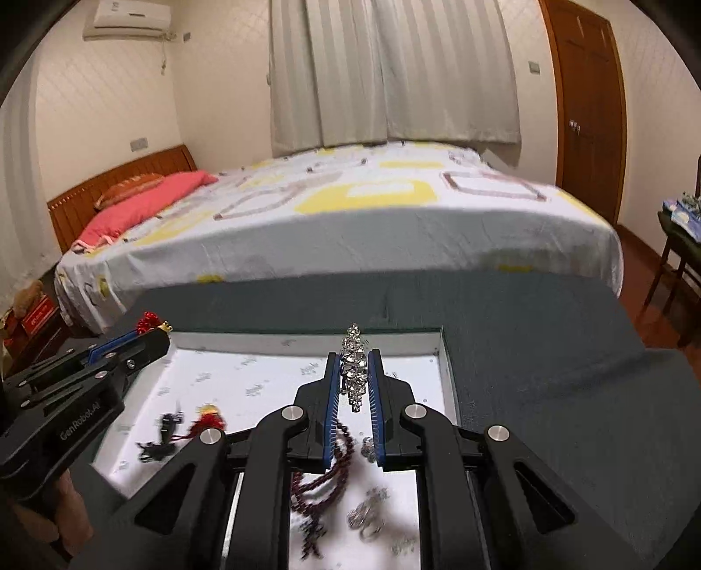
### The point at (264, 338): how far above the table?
1.3 inches

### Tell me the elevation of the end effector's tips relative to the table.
3.8 inches

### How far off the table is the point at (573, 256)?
0.7 inches

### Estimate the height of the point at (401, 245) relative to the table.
1.5 inches

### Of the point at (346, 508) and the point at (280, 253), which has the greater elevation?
The point at (280, 253)

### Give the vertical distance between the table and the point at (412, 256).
0.8 inches

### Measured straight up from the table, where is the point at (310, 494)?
0.0 inches

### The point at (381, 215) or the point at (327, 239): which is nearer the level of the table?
The point at (327, 239)

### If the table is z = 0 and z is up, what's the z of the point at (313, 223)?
3.2 inches

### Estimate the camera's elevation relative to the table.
7.6 inches

